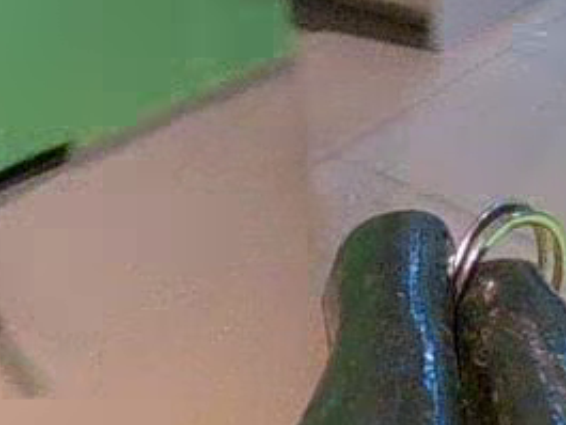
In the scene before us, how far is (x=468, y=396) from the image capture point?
72mm

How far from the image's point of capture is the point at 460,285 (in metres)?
0.083

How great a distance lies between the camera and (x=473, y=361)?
0.240 ft

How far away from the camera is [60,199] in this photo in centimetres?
54.8

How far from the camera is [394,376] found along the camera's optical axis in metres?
0.067

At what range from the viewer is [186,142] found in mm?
602

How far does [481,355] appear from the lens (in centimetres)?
7.3

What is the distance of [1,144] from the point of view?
0.509 metres

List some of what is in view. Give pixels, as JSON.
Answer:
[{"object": "key ring", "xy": [513, 231]}]

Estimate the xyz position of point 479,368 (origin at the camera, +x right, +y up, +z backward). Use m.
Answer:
(0.017, -0.013, -0.072)
